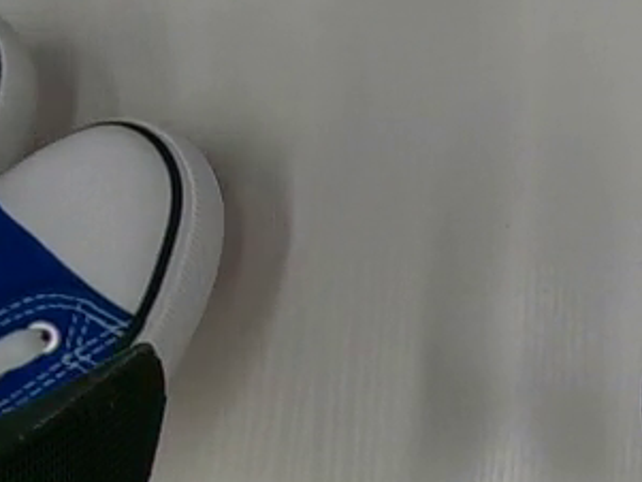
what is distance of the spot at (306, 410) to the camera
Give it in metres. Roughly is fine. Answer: 0.31 m.
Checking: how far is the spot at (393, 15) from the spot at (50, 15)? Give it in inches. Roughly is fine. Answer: 6 in.
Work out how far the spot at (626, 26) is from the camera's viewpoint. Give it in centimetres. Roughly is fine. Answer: 29 cm.
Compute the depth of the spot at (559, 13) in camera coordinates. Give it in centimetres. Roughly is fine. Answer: 29 cm.
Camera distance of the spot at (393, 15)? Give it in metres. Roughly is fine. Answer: 0.32 m.
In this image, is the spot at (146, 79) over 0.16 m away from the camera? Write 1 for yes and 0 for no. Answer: 1
